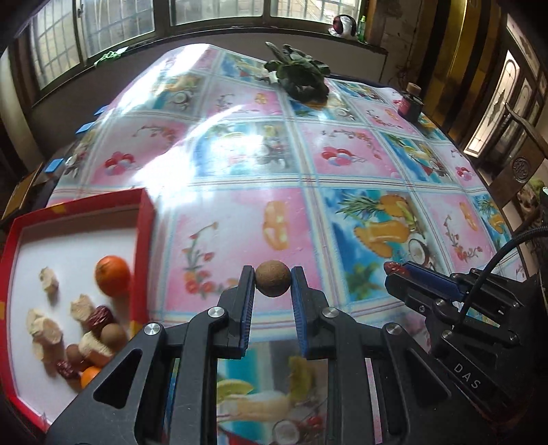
What distance separates the round brown fruit at x=272, y=281 from the camera (millimetres)? Close to 112 mm.
Range to point x=428, y=200 (millimetres)? Looks like 233 mm.
What's farther from the viewpoint: point x=120, y=135 or point x=310, y=95? Point x=310, y=95 lies farther out.
camera to point x=280, y=396 distance pls
(Unit: millimetres) It's roughly 113 mm from the lens.
I'd like the distance from the camera to point x=235, y=129. (Unit: millimetres) Maybe 287 mm.
Distance of the round brown fruit at x=272, y=281 relative to point x=403, y=80 (millimetres)? Looks like 1680 mm.
Where along the depth axis is point x=403, y=80, counting from the camera (millimetres)? The depth is 1022 mm.
